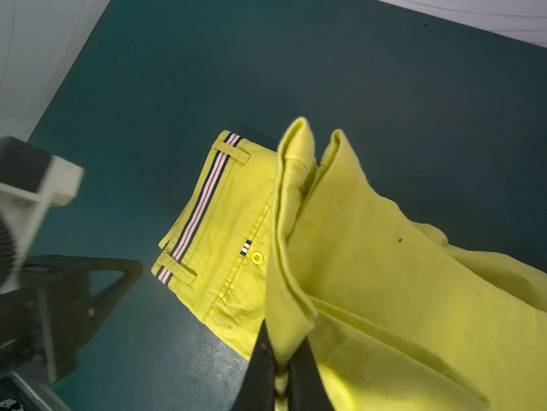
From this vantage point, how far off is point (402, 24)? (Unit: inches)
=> about 13.7 inches
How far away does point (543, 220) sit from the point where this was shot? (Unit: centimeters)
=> about 27.4 centimeters
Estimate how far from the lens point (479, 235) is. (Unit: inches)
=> about 11.1 inches
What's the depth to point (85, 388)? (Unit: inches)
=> about 13.3 inches
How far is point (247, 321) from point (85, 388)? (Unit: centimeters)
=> about 27.4 centimeters
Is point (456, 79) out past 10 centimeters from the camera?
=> yes
